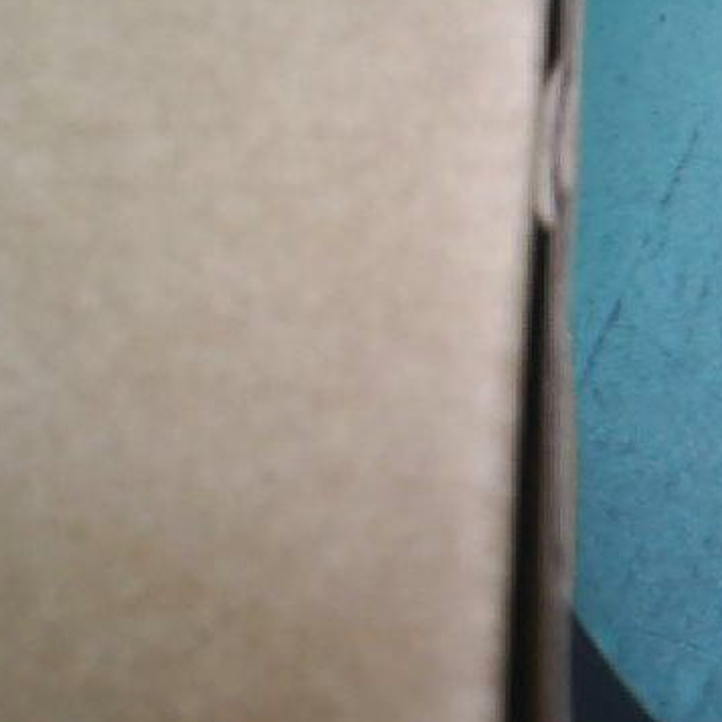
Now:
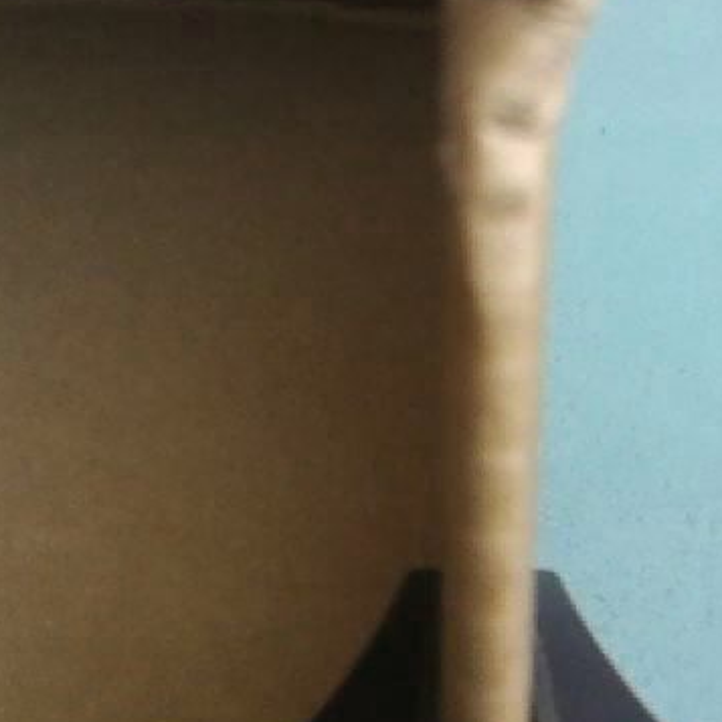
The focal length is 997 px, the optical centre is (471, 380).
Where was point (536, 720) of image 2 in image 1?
on the gripper
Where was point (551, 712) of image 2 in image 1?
on the gripper
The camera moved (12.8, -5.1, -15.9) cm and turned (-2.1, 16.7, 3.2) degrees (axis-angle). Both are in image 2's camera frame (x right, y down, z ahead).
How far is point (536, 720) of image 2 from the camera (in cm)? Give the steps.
In image 1: it moves with the camera, so can't triangulate
Depth ≈ 8.6 cm
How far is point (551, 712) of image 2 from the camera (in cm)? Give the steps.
In image 1: it moves with the camera, so can't triangulate
Depth ≈ 8.7 cm
